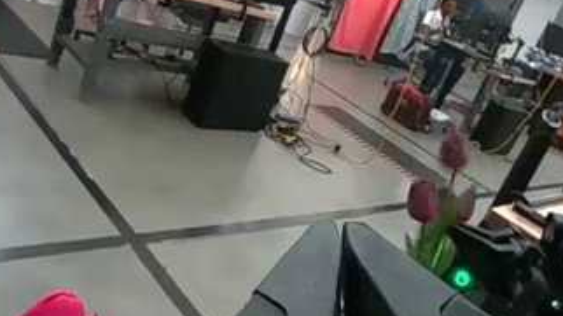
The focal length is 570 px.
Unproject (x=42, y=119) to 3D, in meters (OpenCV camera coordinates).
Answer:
(-1.330, -0.215, 3.180)

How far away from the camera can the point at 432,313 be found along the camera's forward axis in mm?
68

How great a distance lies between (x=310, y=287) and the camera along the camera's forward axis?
76 mm

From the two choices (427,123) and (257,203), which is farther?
(427,123)

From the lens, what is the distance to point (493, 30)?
214.80 inches

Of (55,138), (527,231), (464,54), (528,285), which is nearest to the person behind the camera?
(528,285)

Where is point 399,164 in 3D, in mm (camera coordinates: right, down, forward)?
(1012, 59, 4829)

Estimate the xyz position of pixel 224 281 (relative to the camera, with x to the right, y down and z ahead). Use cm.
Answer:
(-23.9, 52.6, 241.3)

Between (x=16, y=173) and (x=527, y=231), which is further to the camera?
(x=16, y=173)

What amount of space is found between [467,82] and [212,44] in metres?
3.051

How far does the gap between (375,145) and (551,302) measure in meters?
4.487

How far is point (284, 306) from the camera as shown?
7.0 cm

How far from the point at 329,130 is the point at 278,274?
4944 millimetres

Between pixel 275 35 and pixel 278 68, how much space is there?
0.506 meters

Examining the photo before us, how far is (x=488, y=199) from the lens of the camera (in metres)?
4.580

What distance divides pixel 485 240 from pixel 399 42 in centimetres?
542.3

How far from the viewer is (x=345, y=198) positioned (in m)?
3.724

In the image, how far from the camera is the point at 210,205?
299.4cm

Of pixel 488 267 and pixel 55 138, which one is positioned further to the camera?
pixel 55 138

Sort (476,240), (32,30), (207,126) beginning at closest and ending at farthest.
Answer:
(476,240), (207,126), (32,30)

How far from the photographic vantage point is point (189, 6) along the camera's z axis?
154.58 inches

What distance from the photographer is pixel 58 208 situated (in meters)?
2.457

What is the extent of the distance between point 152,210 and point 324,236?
8.899 ft
